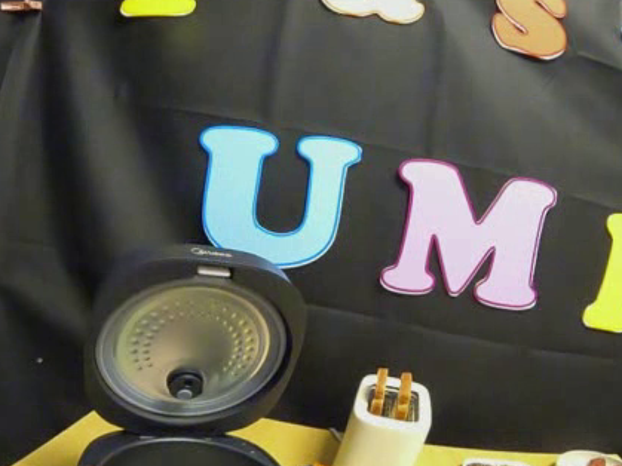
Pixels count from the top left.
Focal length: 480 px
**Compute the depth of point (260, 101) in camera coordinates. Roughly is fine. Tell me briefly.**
Roughly 101 centimetres.

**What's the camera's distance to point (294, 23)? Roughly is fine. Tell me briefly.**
Around 101 centimetres.

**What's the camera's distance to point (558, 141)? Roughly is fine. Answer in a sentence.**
The depth is 99 centimetres.

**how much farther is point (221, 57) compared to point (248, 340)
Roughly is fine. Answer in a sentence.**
My estimate is 50 centimetres.

